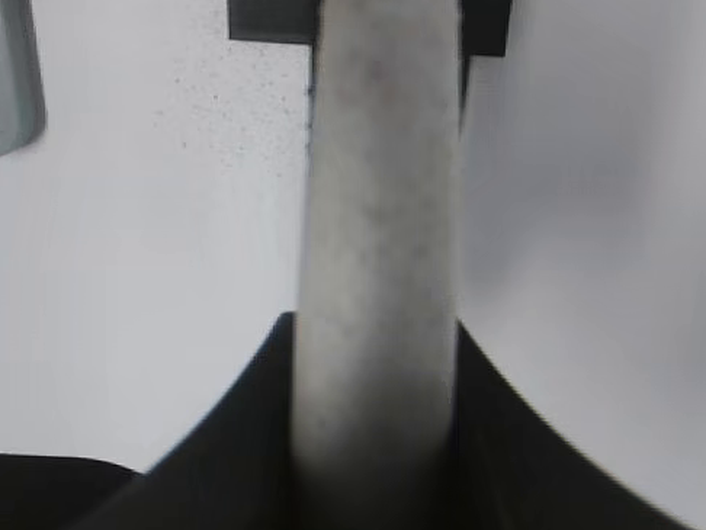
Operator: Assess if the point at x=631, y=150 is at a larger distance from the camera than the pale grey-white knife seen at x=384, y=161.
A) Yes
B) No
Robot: A)
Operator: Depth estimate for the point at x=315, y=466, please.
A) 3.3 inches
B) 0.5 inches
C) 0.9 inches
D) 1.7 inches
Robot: A)
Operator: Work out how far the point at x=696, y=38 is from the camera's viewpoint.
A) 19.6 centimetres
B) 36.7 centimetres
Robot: A)
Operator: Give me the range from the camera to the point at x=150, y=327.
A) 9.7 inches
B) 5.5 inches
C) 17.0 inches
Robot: A)
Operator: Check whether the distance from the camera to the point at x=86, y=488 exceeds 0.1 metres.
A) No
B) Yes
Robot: B)
